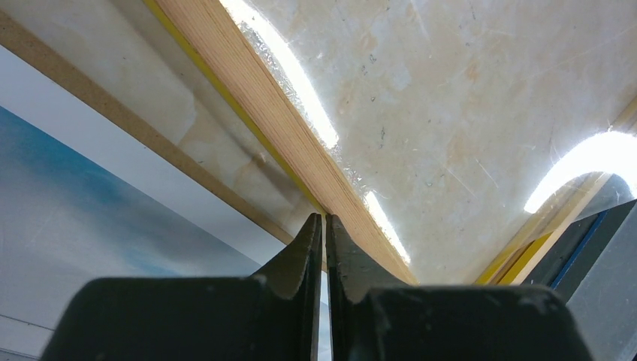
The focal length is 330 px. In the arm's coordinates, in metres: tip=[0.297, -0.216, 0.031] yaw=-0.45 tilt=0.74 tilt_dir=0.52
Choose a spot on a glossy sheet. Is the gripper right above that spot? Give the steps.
Glossy sheet: pixel (460, 98)
Going straight down, the gripper lands at: (307, 209)
Error right in the picture ≈ 0.100 m
Error up in the picture ≈ 0.054 m
Picture right, in the arm's axes = (cos(yaw), sin(yaw)) = (cos(-0.45), sin(-0.45)) = (0.900, -0.435)
Picture up, in the arm's axes = (-sin(yaw), cos(yaw)) = (0.435, 0.900)
Move = error right * picture right + error up * picture up = 0.100 * (0.900, -0.435) + 0.054 * (0.435, 0.900) = (0.113, 0.005) m
Goal = tip + move = (0.297, -0.216) + (0.113, 0.005) = (0.410, -0.211) m
Distance to move = sqrt(0.113^2 + 0.005^2) = 0.113 m
Lined up (within 0.02 m)? 0.113 >= 0.02, so no
